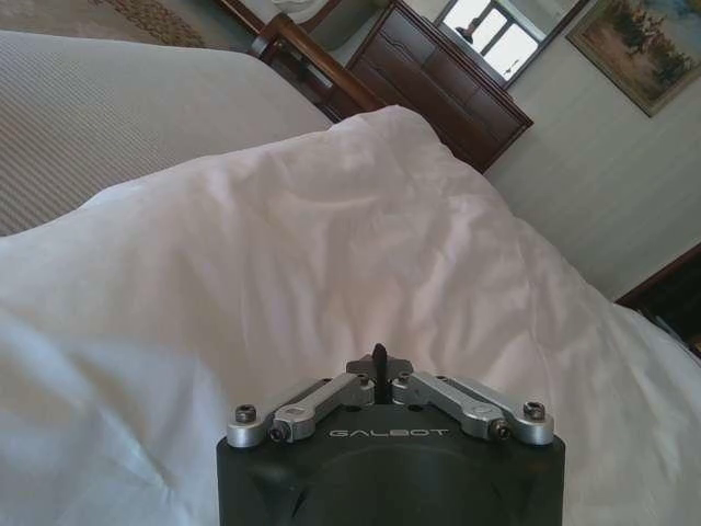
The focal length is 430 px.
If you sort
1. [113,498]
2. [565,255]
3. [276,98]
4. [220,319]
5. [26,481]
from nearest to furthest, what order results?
[26,481], [113,498], [220,319], [276,98], [565,255]

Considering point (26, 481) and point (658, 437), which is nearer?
point (26, 481)

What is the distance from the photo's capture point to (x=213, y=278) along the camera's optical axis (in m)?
0.27

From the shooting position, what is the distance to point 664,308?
3101mm

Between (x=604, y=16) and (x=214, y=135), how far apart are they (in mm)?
2985

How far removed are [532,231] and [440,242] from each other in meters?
0.81

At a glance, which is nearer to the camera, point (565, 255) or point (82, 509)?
point (82, 509)

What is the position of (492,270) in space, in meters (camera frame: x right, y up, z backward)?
(0.246, -0.002, -0.760)

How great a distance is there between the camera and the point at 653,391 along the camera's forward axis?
915mm

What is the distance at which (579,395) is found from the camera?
626 mm

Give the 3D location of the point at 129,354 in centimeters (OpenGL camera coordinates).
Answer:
(-10.2, -3.9, -19.7)

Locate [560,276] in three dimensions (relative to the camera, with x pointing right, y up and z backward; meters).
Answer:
(0.537, -0.020, -1.113)

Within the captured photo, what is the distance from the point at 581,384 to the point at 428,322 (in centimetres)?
34.6

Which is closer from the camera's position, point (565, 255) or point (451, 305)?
point (451, 305)

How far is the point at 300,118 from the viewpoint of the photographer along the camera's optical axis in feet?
4.01

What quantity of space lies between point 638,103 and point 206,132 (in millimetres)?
3120

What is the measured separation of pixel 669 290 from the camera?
3.10 meters

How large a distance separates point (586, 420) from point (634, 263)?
3.30 m

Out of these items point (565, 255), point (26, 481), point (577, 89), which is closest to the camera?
point (26, 481)

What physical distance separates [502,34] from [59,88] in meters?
2.98

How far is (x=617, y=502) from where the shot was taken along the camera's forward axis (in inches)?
18.57

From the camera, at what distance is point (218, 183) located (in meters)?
0.34

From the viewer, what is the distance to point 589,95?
293.2 centimetres
